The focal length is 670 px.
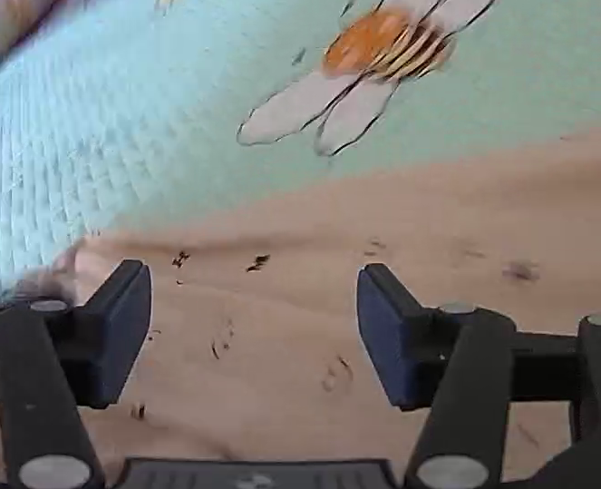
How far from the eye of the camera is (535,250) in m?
0.223

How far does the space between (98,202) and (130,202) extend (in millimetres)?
44

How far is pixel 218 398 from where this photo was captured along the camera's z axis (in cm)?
25.4

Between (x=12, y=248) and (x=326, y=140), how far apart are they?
296mm

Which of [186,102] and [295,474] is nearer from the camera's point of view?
[295,474]

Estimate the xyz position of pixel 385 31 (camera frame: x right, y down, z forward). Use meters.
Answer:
(0.054, -0.130, 0.402)

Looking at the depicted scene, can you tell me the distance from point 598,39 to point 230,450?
23.6cm

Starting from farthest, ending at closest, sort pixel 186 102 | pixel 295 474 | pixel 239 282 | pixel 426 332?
1. pixel 186 102
2. pixel 239 282
3. pixel 426 332
4. pixel 295 474

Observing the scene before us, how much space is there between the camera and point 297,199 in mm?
320

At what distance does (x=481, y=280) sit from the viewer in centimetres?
22.8

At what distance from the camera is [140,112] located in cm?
54.3

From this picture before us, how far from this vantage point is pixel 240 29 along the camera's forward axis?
541mm

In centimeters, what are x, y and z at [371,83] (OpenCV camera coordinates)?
(4.0, -9.0, 37.0)

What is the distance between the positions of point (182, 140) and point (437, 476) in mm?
418

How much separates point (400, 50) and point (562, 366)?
0.314 m

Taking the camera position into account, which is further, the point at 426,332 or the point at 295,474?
the point at 426,332

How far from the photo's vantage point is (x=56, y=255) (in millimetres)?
452

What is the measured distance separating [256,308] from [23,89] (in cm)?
71.5

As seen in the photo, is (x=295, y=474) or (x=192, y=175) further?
(x=192, y=175)

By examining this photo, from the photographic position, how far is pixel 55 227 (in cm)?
48.8

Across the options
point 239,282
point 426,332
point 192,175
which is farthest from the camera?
point 192,175

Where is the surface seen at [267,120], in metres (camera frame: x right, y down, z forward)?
(-0.020, -0.076, 0.409)

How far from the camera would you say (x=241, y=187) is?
0.375m
